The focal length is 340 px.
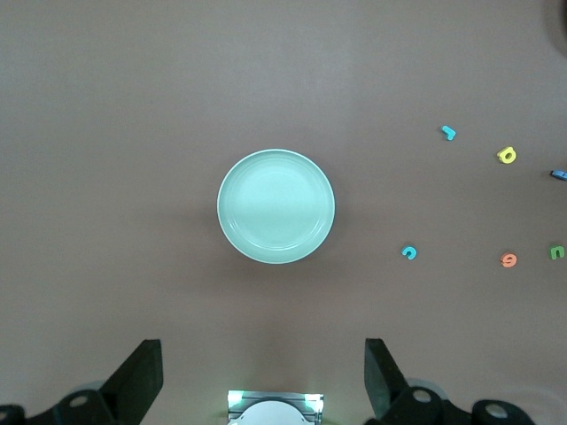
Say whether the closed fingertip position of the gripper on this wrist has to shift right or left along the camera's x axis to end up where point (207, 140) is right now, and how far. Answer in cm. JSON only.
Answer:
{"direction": "left", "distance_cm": 12.1}

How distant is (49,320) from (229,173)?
0.461 metres

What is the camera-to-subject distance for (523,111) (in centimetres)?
56.6

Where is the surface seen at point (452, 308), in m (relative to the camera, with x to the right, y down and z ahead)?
(0.319, 0.177, 0.656)

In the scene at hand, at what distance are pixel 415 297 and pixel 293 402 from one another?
0.331m

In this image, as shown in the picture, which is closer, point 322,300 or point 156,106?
point 156,106

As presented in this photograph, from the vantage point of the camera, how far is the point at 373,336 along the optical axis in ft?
2.194

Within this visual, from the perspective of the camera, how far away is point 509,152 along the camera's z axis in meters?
0.580

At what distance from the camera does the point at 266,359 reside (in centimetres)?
68.0

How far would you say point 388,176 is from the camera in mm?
592

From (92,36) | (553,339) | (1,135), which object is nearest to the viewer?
(92,36)

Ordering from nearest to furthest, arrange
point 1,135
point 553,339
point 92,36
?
point 92,36 → point 1,135 → point 553,339

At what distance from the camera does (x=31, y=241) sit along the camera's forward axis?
2.015ft

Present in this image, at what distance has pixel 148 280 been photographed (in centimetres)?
63.5

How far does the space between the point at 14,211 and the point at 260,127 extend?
1.506 feet

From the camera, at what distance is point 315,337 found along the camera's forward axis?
2.193 ft

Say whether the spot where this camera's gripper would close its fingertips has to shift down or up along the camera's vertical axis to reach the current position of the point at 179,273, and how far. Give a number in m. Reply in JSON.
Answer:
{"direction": "down", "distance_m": 0.042}

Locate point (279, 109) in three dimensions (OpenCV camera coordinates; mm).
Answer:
(-11, -176, 562)

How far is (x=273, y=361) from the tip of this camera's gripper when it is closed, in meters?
0.565

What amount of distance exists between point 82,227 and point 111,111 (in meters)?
0.212

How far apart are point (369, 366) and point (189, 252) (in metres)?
0.522

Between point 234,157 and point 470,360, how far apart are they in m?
0.612

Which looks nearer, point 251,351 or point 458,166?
point 458,166

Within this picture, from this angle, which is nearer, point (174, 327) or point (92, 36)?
point (92, 36)

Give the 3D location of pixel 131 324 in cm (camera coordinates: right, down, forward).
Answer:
(-29.8, 20.8, 65.8)

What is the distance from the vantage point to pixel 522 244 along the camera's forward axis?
624 mm

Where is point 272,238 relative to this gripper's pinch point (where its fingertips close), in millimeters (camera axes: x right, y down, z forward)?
(-14, -23, 446)
